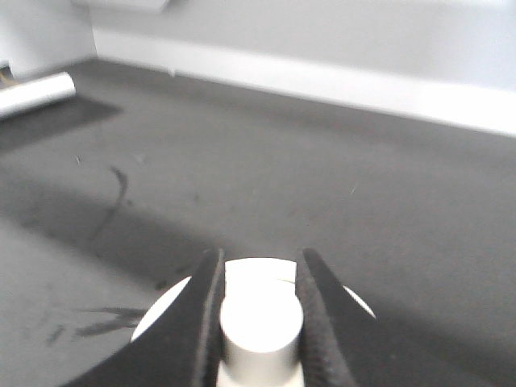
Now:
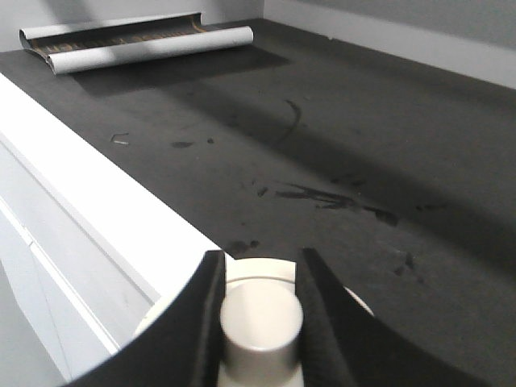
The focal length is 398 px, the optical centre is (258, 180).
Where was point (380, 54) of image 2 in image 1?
[226, 86]
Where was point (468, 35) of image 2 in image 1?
[305, 58]
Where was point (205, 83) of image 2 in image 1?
[4, 162]
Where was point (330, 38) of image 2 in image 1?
[172, 74]
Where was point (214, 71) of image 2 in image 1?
[19, 141]
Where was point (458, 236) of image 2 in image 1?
hidden
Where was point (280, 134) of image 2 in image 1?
[95, 224]
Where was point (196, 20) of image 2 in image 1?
[4, 73]
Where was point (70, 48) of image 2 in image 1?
out of view
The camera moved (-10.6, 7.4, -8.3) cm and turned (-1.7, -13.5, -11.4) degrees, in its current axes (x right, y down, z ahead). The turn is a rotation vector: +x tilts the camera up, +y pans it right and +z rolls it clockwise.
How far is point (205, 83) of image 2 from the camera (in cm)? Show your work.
Match in image 1: (4, 162)
Lens distortion: small
Without the rotation = (4, 162) rotated by (1.7, 13.5, 11.4) degrees = (128, 117)
Parallax in x = 128 - 205 = -77 px
Pixels from centre = 128 - 258 = -130 px
Depth = (focal length * move right - pixels from centre * move ahead) / parallax = (398 * (-10.6) - (-130) * (-8.3)) / (-77) = (-4218.8 - 1079) / (-77) = -5297.8 / (-77) = 68.8 cm
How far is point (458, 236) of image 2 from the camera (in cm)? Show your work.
Match in image 1: hidden, so can't triangulate
Depth ≈ 39.3 cm
